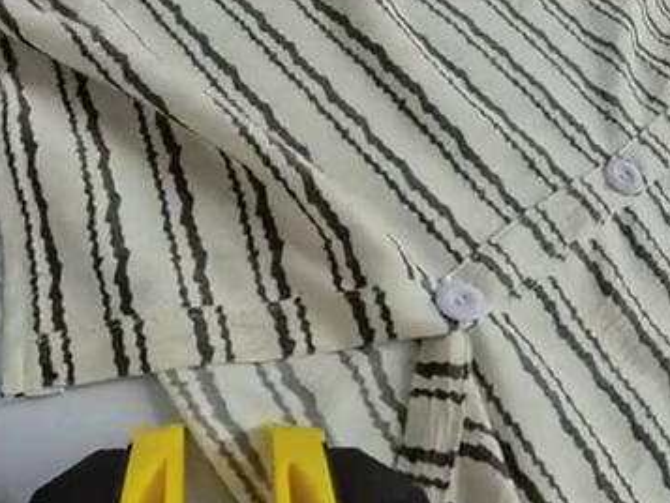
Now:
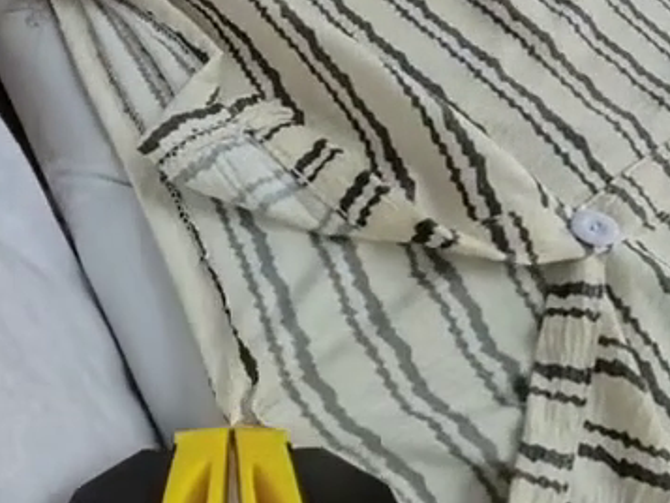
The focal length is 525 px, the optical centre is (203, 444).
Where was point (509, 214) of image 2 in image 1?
[373, 289]
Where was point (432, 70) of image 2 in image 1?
[298, 125]
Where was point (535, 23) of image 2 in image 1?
[407, 73]
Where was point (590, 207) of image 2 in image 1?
[455, 278]
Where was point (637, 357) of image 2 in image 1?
[499, 439]
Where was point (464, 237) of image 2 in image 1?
[329, 310]
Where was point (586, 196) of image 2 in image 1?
[451, 265]
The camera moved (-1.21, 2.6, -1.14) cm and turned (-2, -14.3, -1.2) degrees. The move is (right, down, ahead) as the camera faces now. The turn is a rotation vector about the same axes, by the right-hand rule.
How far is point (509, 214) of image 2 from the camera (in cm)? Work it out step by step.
Match in image 1: (373, 289)
Lens distortion: too large to triangulate
Depth by eye: about 16.3 cm
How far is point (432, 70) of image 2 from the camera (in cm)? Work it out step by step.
Match in image 1: (298, 125)
Lens distortion: too large to triangulate
Depth by eye: about 18.0 cm
